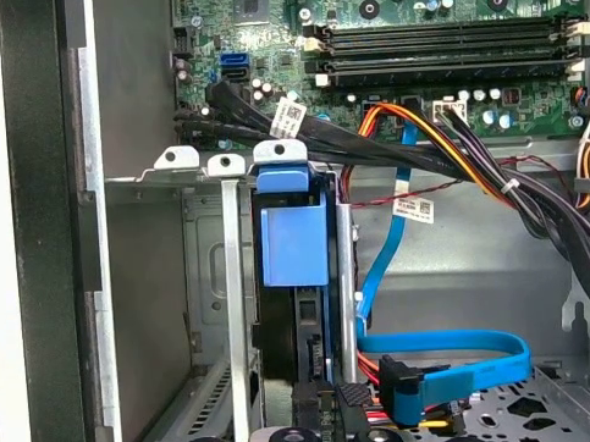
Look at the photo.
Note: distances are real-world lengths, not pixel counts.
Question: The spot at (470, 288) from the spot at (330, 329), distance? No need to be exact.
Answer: 18 cm

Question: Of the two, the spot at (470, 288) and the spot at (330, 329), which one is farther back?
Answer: the spot at (470, 288)

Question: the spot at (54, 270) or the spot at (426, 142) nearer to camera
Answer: the spot at (54, 270)

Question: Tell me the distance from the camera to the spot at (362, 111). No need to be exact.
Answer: 29 cm

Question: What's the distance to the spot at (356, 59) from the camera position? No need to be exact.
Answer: 29 cm

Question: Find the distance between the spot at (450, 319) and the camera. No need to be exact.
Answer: 32 cm

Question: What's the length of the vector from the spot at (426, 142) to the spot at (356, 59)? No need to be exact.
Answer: 7 cm

